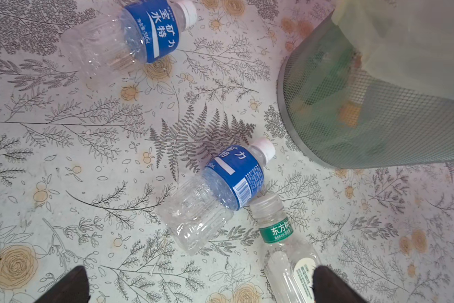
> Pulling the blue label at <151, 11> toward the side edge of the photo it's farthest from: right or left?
Right
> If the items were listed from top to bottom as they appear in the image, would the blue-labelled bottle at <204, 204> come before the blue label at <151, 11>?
No
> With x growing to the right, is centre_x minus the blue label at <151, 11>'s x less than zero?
No
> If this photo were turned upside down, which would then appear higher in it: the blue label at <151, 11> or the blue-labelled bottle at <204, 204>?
The blue-labelled bottle
